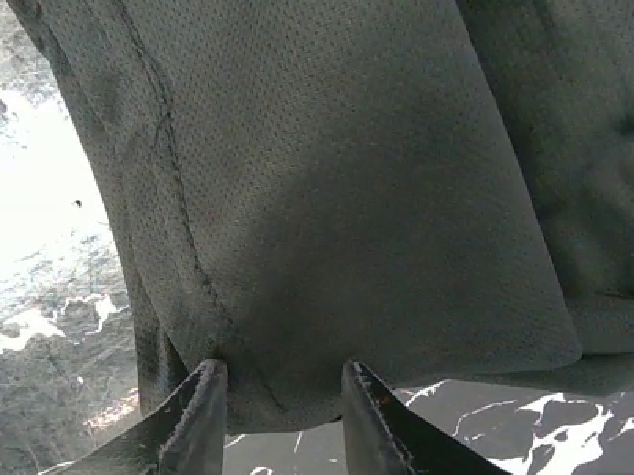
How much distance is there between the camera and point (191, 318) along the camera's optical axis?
6.34 inches

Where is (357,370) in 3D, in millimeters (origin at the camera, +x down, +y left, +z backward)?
(29, -9, -133)

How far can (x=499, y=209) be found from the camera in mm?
158

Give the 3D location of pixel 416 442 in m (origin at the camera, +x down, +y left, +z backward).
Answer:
(0.031, -0.015, -0.092)

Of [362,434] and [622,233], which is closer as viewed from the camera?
[362,434]

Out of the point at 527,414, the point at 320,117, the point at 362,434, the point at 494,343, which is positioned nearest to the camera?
the point at 362,434

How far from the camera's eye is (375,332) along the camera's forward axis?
0.169 meters

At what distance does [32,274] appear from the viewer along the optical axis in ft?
0.524

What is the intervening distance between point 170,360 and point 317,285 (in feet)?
0.149

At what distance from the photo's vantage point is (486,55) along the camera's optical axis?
161mm

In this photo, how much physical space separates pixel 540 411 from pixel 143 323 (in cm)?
12.4

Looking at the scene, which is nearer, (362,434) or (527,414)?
(362,434)

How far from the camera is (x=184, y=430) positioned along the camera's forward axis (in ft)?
0.316

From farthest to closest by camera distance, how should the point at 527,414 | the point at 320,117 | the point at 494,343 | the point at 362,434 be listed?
the point at 527,414 > the point at 494,343 > the point at 320,117 > the point at 362,434

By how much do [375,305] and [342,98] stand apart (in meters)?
0.055

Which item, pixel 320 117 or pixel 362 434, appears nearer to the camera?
pixel 362 434

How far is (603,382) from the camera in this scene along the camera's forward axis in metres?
0.187

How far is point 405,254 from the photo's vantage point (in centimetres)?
16.1

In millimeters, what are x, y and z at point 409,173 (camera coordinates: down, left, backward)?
(-15, -23, -154)

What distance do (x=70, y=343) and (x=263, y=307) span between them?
5.6cm

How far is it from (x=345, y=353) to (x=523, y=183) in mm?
64

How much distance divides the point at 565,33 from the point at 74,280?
0.139 meters

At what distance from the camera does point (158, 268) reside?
0.162 m
